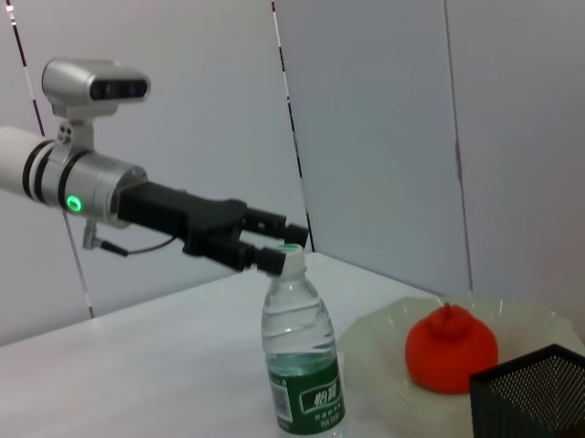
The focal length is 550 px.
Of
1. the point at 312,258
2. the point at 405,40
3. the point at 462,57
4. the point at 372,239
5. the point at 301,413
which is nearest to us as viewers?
the point at 301,413

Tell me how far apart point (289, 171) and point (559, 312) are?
55.8cm

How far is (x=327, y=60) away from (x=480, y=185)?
1.127 ft

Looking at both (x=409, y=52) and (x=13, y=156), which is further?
(x=409, y=52)

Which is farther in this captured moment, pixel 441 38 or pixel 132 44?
pixel 132 44

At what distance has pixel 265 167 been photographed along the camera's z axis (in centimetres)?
100.5

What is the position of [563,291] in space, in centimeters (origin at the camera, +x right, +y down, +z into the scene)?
(27.6, 7.4, 58.3)

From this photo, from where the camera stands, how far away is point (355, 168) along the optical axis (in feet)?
2.860

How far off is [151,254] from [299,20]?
46.1 cm

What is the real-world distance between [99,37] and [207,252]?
569 millimetres

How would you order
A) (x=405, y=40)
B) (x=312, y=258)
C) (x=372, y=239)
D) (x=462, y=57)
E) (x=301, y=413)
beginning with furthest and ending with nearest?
(x=312, y=258) → (x=372, y=239) → (x=405, y=40) → (x=462, y=57) → (x=301, y=413)

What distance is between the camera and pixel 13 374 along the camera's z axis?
73.5cm

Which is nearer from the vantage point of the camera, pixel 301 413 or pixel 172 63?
pixel 301 413

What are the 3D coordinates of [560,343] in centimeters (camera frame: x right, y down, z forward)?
(23.5, 11.0, 50.1)

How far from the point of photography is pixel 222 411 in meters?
0.566

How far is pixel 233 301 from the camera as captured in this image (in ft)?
2.857

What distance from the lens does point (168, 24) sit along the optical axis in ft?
2.940

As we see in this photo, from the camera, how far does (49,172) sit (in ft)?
1.504

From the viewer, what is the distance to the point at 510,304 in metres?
0.580

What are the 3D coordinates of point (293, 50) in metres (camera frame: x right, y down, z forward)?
(-0.008, -0.290, 0.947)

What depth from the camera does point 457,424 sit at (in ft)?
1.571

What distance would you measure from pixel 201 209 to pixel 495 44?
0.359 m

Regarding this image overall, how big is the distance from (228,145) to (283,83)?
0.151m
